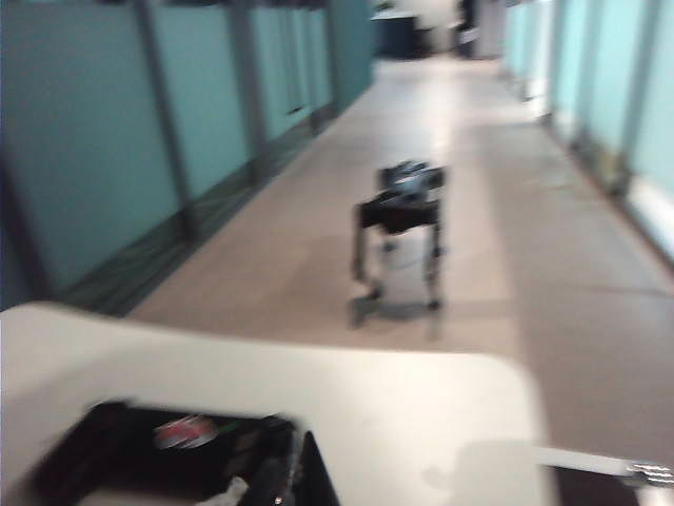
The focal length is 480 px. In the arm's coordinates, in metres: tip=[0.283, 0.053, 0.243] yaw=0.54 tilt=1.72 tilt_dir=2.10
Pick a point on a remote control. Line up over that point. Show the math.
Remote control: pixel (158, 454)
Where the gripper would land: below the image
Offset right in the image: about -0.168 m
Offset up in the image: about 0.244 m
Image right, in the arm's axes = (cos(yaw), sin(yaw)) = (cos(0.54), sin(0.54)) = (0.858, 0.514)
Image up, in the arm's axes = (-sin(yaw), cos(yaw)) = (-0.514, 0.858)
Move = offset right * image right + offset up * image up = -0.168 * (0.858, 0.514) + 0.244 * (-0.514, 0.858) = (-0.270, 0.123) m
Goal = tip + move = (0.283, 0.053) + (-0.270, 0.123) = (0.013, 0.176) m
Distance to move = sqrt((-0.270)^2 + 0.123^2) = 0.297 m
Already lined up (within 0.02 m)? 0.297 >= 0.02, so no
